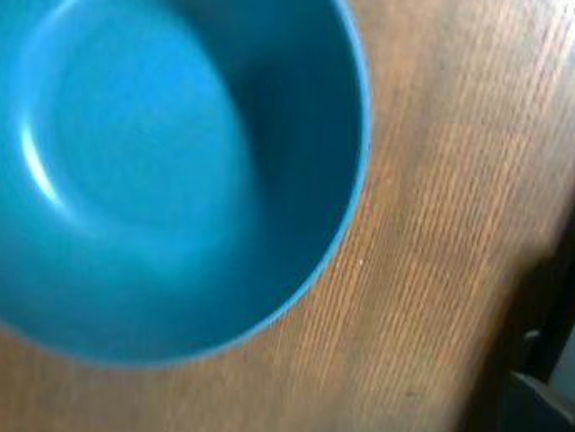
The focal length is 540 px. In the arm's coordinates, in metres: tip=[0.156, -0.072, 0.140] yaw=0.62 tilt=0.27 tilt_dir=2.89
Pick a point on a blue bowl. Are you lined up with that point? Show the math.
Blue bowl: at (124, 84)
Going straight down, the gripper lands at: (269, 224)
Offset right in the picture ≈ -0.066 m
Offset up in the picture ≈ 0.056 m
Picture right, in the arm's axes = (cos(yaw), sin(yaw)) = (cos(0.62), sin(0.62)) = (0.814, 0.581)
Picture up, in the arm's axes = (-sin(yaw), cos(yaw)) = (-0.581, 0.814)
Move = offset right × picture right + offset up × picture up = -0.066 × (0.814, 0.581) + 0.056 × (-0.581, 0.814) = (-0.086, 0.007) m
Goal = tip + move = (0.156, -0.072) + (-0.086, 0.007) = (0.070, -0.065) m
Distance to move = √((-0.086)² + 0.007²) = 0.086 m
Lined up (within 0.02 m)? 0.086 ≥ 0.02, so no
